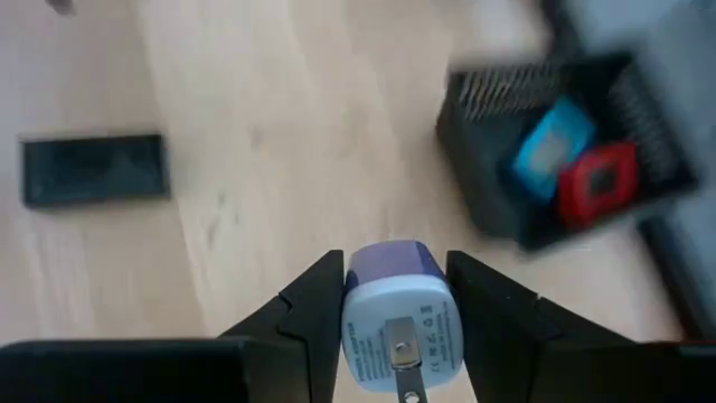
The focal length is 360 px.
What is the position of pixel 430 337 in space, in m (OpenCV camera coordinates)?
(0.016, 0.030, 0.083)

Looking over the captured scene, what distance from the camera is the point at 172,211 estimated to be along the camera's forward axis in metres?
0.175

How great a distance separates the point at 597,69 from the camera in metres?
0.237

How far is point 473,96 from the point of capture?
0.704 ft

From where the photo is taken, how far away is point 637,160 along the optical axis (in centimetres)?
23.2

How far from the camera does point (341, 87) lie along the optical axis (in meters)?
0.212

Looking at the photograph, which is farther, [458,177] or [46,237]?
[458,177]

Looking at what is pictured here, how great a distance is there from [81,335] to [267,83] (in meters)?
0.149

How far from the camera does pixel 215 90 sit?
19.3 centimetres

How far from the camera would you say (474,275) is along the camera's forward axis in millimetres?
87

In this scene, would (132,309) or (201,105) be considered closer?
(132,309)

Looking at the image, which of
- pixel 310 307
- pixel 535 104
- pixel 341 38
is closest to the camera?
pixel 310 307

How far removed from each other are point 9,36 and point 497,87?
0.847ft

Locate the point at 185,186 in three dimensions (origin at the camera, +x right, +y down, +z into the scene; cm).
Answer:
(-8.6, -0.9, 17.9)

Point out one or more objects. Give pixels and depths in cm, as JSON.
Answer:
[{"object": "black tray", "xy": [571, 158], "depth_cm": 22.8}, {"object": "small purple-and-white plug adapter", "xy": [392, 314], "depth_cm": 8.0}]

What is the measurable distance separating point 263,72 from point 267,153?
48mm

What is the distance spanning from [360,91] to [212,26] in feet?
0.294

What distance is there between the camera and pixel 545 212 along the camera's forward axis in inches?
8.88
